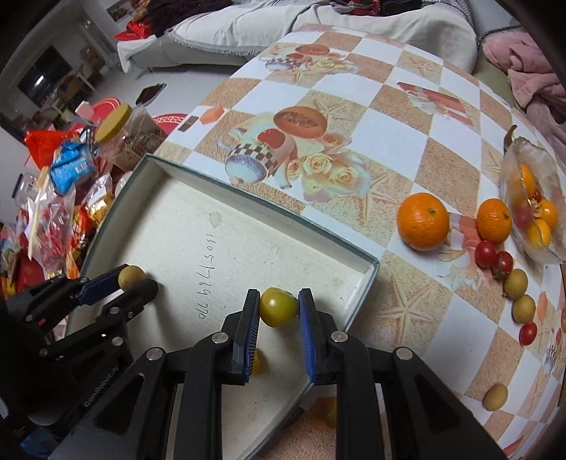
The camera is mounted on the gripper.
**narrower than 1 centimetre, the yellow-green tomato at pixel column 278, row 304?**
nope

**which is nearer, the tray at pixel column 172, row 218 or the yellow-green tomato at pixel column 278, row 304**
the yellow-green tomato

